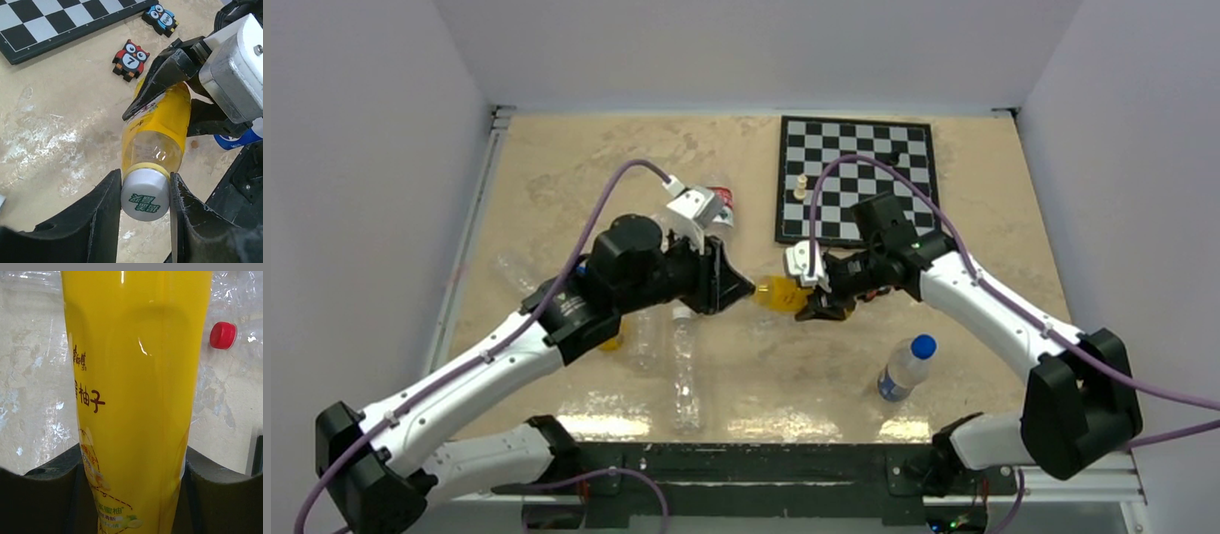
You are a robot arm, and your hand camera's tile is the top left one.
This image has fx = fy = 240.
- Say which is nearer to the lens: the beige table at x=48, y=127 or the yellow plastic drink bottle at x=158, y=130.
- The yellow plastic drink bottle.
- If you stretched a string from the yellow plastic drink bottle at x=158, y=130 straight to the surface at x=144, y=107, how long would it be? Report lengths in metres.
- 0.053 metres.
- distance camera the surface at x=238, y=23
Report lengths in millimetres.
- 140 millimetres.
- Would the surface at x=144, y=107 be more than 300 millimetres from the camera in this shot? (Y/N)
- N.
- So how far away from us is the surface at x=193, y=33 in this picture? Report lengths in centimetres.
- 54.2 centimetres.
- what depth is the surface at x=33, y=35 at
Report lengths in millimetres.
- 382 millimetres.
